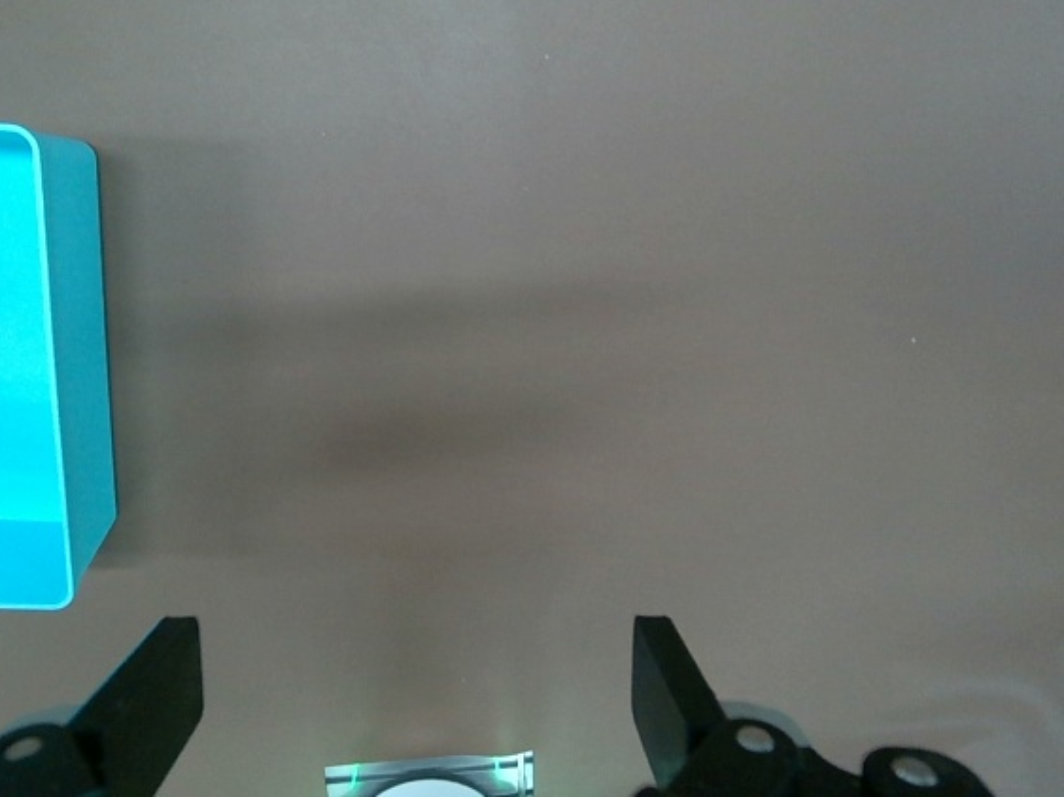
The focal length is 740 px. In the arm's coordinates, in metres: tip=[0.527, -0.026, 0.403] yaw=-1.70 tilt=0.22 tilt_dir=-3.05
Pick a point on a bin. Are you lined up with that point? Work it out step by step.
Bin: at (76, 363)
Where the gripper would land: (422, 274)
Error right in the image ≈ -0.231 m
Error up in the image ≈ -0.038 m
Image right, in the arm's axes = (cos(yaw), sin(yaw)) = (cos(-1.70), sin(-1.70)) = (-0.129, -0.992)
Image up, in the arm's axes = (-sin(yaw), cos(yaw)) = (0.992, -0.129)
Move = error right × image right + error up × image up = -0.231 × (-0.129, -0.992) + (-0.038) × (0.992, -0.129) = (-0.008, 0.234) m
Goal = tip + move = (0.527, -0.026) + (-0.008, 0.234) = (0.519, 0.208) m
Length of the move = √((-0.008)² + 0.234²) = 0.234 m
Lined up (within 0.02 m)? 0.234 ≥ 0.02, so no
